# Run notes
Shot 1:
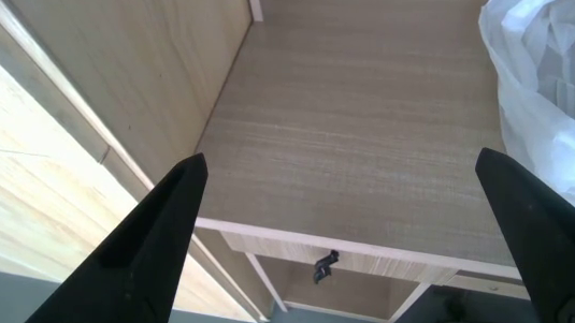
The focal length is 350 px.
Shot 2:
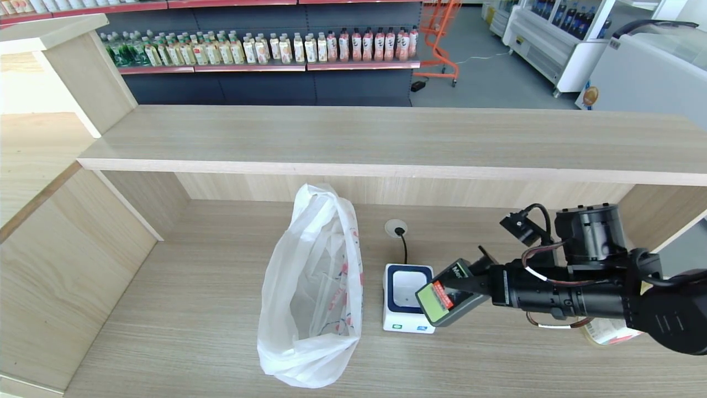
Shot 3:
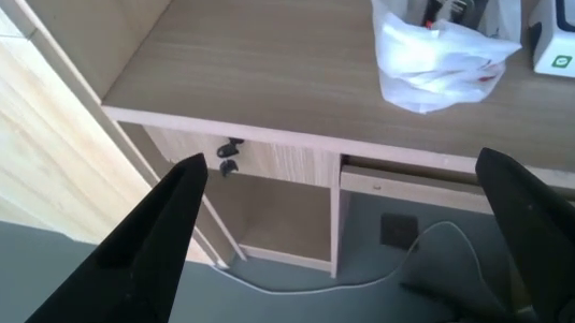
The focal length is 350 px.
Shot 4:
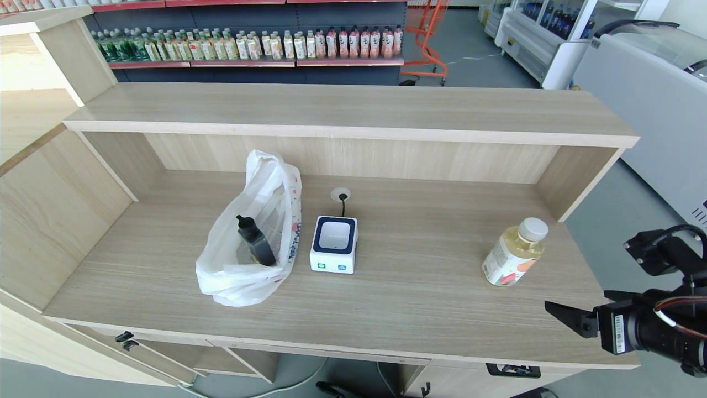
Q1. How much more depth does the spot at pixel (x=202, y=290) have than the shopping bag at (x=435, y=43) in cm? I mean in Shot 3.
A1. by 66.1 cm

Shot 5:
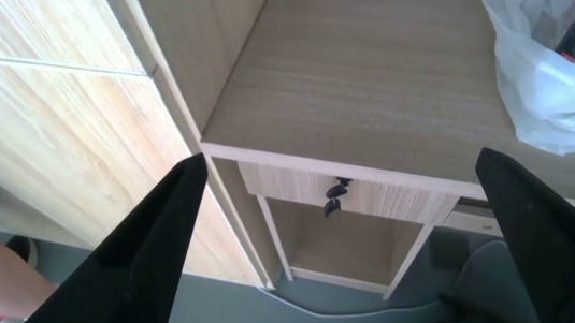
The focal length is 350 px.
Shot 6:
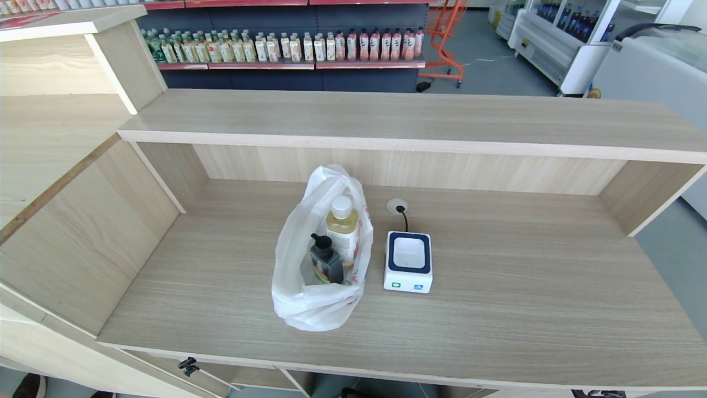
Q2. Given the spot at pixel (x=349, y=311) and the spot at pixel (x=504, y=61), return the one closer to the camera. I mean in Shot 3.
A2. It looks like the spot at pixel (x=504, y=61) is nearer.

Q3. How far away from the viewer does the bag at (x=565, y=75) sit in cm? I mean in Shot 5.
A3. 31.1 cm from the camera.

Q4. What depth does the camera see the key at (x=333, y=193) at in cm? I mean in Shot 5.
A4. 41.9 cm or so.

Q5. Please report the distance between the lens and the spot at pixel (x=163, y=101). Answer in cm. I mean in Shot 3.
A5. 46.3 cm or so.

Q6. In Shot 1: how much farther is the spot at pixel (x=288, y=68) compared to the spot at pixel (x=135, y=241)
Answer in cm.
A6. Close to 38.4 cm.

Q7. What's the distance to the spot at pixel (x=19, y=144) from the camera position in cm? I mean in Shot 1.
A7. Somewhere near 27.2 cm.

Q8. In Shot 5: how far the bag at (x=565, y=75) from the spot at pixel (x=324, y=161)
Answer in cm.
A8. Close to 24.3 cm.

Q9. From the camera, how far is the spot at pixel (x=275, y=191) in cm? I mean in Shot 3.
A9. Its depth is about 103.0 cm.

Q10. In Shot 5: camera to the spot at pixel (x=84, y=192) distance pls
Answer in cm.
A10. That's 61.0 cm.

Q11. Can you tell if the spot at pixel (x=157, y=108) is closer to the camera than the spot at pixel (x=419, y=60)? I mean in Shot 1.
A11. yep

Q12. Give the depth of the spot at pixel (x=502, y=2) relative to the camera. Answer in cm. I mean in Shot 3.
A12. Looks like 41.3 cm.

